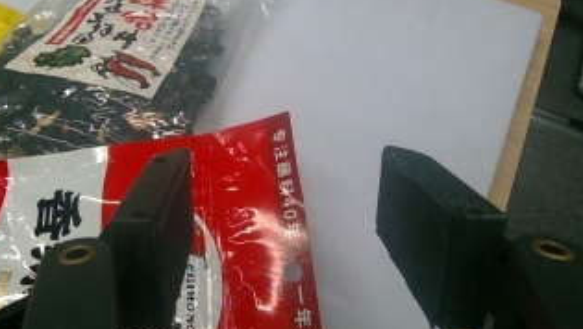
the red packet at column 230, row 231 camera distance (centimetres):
20.0
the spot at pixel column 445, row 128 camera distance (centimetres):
28.7
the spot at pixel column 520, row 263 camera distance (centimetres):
6.5
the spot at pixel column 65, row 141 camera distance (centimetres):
21.7
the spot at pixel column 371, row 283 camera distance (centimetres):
21.6
